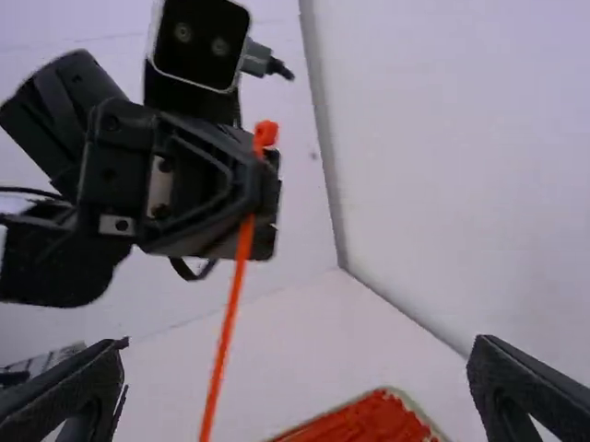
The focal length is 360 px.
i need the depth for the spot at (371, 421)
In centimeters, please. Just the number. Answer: 49.1
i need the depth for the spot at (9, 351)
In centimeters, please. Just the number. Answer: 71.2
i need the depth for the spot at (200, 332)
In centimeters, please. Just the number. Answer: 78.1
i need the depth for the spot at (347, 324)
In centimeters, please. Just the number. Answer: 72.6
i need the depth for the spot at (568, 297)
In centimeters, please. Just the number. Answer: 42.0
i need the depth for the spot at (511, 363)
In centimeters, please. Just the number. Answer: 7.7
